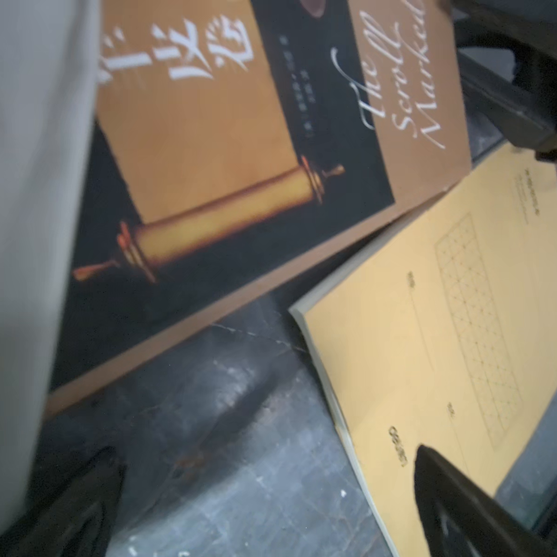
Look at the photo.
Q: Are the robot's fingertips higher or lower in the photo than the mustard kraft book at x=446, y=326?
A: lower
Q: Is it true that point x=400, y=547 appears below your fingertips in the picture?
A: yes
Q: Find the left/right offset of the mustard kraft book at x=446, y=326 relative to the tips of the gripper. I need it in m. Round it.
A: right: 0.10 m
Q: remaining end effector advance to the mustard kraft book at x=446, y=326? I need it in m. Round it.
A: 0.08 m
